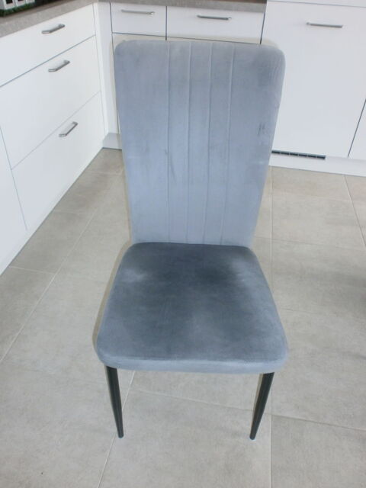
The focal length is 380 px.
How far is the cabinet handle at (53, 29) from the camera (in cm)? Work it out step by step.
Edge pixels: (42, 33), (65, 25)
True size ≈ 10.1 cm
Size in the image = √((65 − 42)² + (33 − 25)²) = 24 px
Depth = focal length × true size ÷ size in the image = 380 × 10.1 ÷ 24 = 159.9 cm
